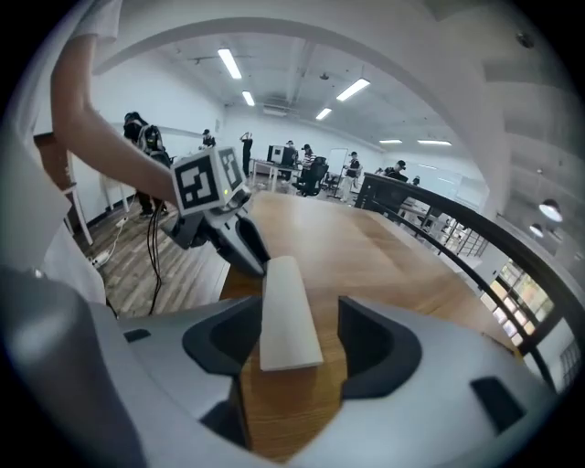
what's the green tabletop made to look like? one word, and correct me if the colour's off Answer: brown
Using depth, how far is point (212, 190) from the spot at (288, 311)? Answer: 165mm
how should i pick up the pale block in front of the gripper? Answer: grip it by its long sides
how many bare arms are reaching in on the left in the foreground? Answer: just one
camera to the spot at (288, 311) distance pls Answer: 151mm
